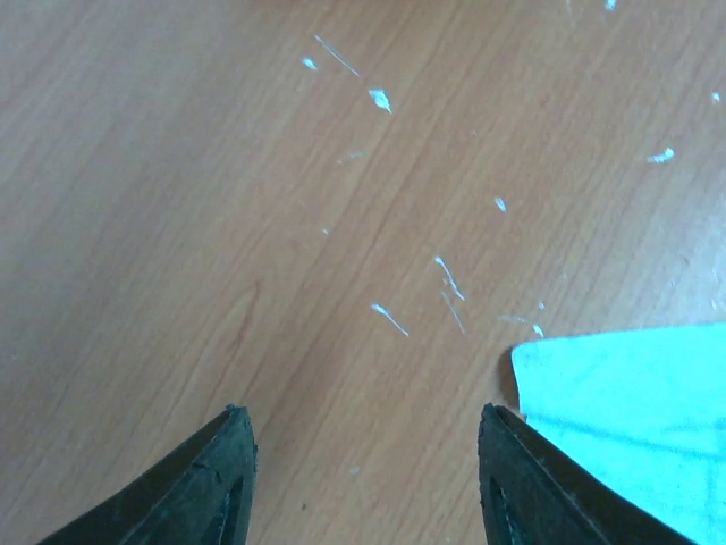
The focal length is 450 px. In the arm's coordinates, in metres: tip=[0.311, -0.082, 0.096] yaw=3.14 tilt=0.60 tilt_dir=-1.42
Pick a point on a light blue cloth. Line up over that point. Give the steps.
Light blue cloth: pixel (631, 402)
Spot straight below the gripper: (388, 394)
Offset right in the picture ≈ 0.093 m
Offset up in the picture ≈ -0.002 m
Picture right, in the arm's axes = (cos(yaw), sin(yaw)) = (cos(3.14), sin(3.14)) = (-1.000, 0.002)
Picture up, in the arm's axes = (-sin(yaw), cos(yaw)) = (-0.002, -1.000)
Move = offset right · picture right + offset up · picture up = 0.093 · (-1.000, 0.002) + (-0.002) · (-0.002, -1.000) = (-0.093, 0.002) m
New position = tip + move = (0.311, -0.082) + (-0.093, 0.002) = (0.218, -0.080) m
Distance to move = √((-0.093)² + 0.002²) = 0.093 m
Lined up already (within 0.02 m)? 0.093 ≥ 0.02, so no
